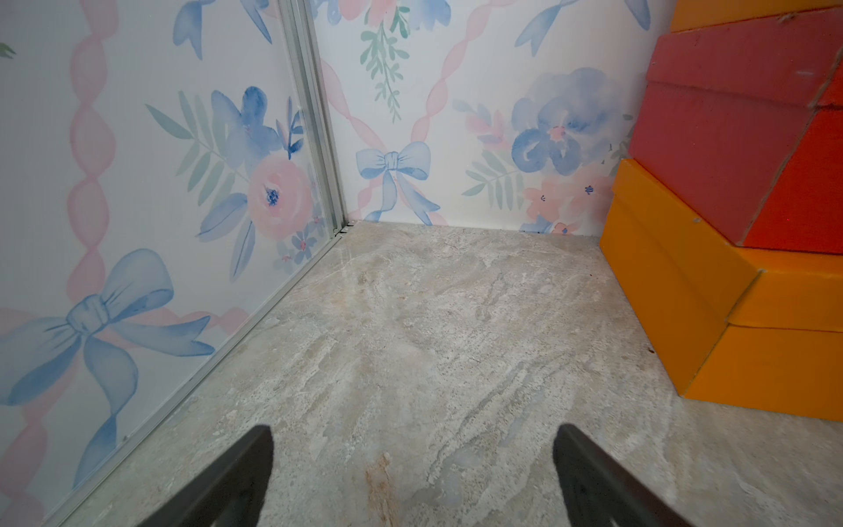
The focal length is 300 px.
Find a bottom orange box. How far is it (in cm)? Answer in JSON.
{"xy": [739, 312], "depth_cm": 19.0}
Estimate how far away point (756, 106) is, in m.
0.19
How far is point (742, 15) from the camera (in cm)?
20.9
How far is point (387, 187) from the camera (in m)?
0.55
